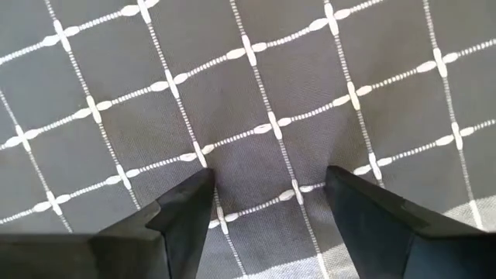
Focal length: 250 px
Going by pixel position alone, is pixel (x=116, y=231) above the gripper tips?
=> No.
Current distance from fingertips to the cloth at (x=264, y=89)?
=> 1.6in.
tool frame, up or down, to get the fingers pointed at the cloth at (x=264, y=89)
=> Up.
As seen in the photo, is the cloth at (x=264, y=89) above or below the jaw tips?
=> Above.
